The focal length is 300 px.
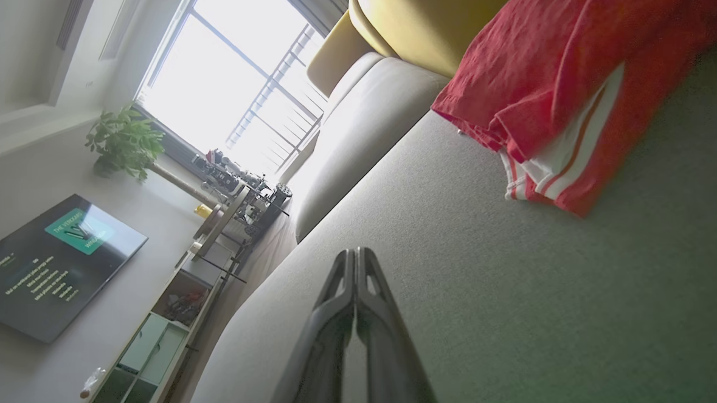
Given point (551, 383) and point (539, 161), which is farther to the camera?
point (539, 161)

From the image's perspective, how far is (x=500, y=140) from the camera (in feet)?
0.73

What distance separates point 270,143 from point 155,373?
2739 mm

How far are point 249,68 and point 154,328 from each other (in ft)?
9.29

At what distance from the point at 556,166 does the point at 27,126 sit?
397.2 centimetres

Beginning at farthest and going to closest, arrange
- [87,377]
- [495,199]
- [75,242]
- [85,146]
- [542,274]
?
[85,146]
[75,242]
[87,377]
[495,199]
[542,274]

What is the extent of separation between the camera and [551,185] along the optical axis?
0.18 metres

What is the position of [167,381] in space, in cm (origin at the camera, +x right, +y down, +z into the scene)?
(-130.1, 122.9, 195.4)

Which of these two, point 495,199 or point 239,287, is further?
point 239,287

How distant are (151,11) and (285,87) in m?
1.47

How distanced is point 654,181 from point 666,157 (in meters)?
0.01

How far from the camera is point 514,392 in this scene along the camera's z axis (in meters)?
0.14

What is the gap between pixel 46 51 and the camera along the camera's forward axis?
2385 mm

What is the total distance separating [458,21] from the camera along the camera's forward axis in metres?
0.50

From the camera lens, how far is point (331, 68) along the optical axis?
2.53 metres

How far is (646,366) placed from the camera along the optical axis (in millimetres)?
114

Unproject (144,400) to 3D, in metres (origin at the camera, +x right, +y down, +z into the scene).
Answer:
(-1.420, 1.327, 1.879)

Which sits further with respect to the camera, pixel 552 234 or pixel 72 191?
pixel 72 191

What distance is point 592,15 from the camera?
16.4 cm

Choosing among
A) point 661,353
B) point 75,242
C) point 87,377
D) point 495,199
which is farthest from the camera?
point 75,242

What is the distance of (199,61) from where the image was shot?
3381 millimetres

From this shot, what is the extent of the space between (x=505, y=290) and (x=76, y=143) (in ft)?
14.08

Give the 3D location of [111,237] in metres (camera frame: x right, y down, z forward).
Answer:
(-2.253, 0.327, 2.629)
